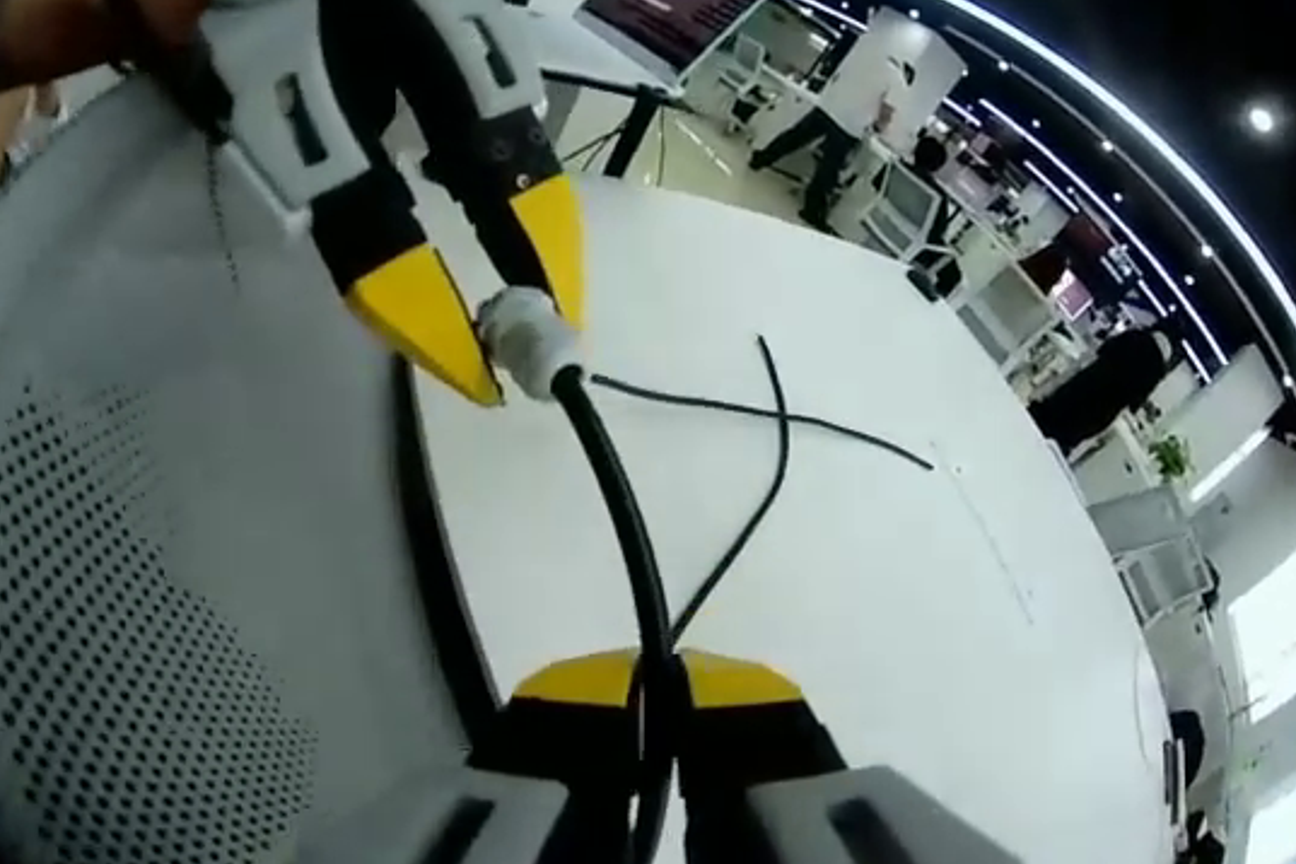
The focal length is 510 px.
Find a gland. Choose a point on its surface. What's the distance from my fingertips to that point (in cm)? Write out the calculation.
Where the fingertips would meet: pixel (679, 658), depth ≈ 12.5 cm
Gland: pixel (529, 341), depth ≈ 11.9 cm
Forward = object depth − fingertip depth = 11.9 − 12.5 = -0.6 cm
Right of the fingertips ≈ -3.6 cm
Down from the fingertips ≈ -8.2 cm
Straight-line distance = √(forward² + right² + down²) = √((-0.6)² + (-3.6)² + (-8.2)²) = 9.0 cm
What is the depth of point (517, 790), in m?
0.052
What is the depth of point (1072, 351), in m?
2.583
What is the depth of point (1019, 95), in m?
3.901
